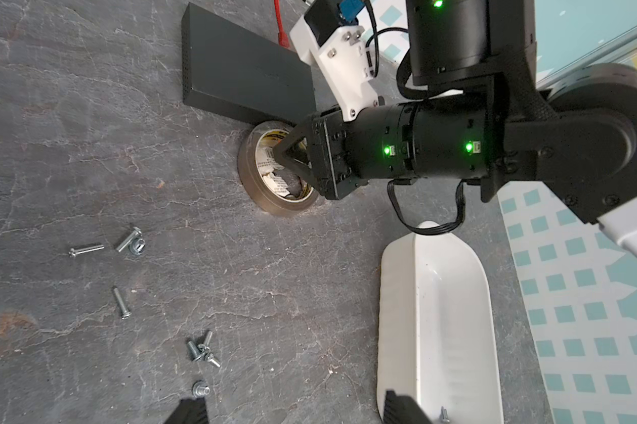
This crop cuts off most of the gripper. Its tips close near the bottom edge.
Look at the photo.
> From fingertips to the screw at pixel 136,233, what's the distance? (Unit: cm) Digits only.
22.4
